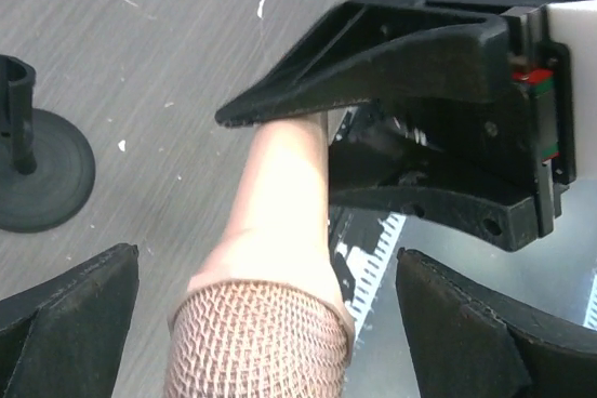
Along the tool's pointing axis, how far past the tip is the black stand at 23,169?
7.2 inches forward.
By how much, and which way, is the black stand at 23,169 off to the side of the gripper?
Looks like 8.1 inches to the left.
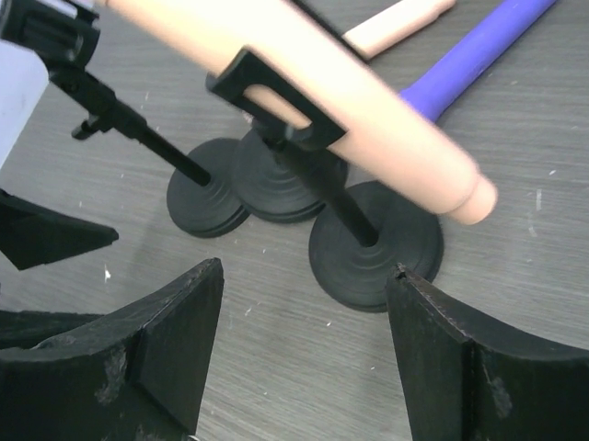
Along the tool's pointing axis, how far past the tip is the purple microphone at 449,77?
8.7 inches forward.
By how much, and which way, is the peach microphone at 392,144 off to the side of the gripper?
Looks like 1.3 inches to the right.
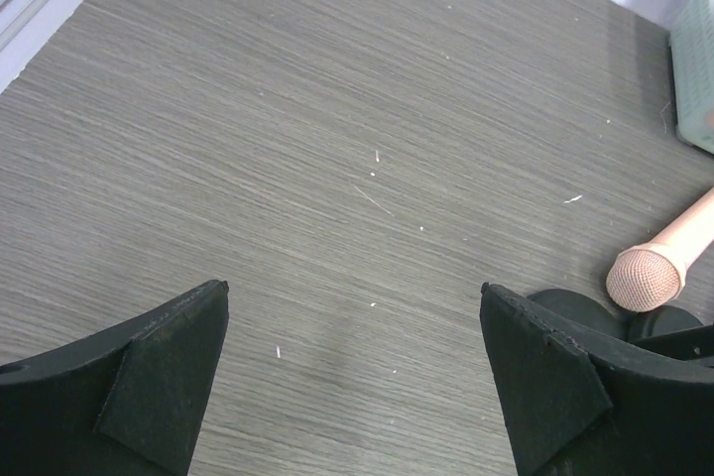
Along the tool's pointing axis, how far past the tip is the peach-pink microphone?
4.0 inches forward.
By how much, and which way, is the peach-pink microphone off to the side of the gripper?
Looks like 8.6 inches to the right.
